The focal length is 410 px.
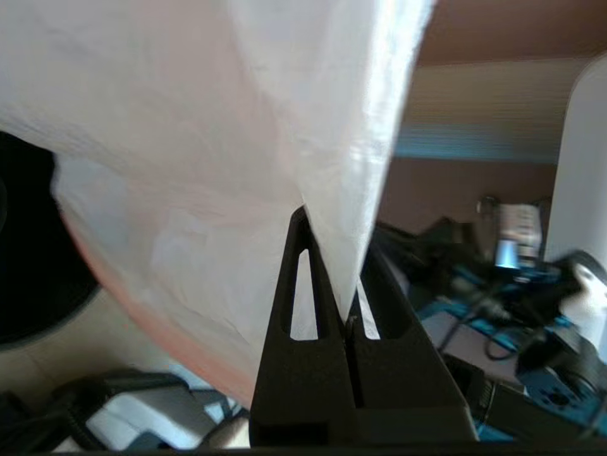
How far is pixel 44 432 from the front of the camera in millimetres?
505

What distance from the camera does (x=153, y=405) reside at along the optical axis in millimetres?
632

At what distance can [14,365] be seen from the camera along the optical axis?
2.325 ft

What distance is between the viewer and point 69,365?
0.797 meters

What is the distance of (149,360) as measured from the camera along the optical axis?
95.5 cm

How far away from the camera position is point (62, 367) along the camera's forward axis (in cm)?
78.5

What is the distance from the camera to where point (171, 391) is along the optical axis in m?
0.674

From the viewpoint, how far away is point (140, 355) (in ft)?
3.078

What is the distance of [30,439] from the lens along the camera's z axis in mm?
500
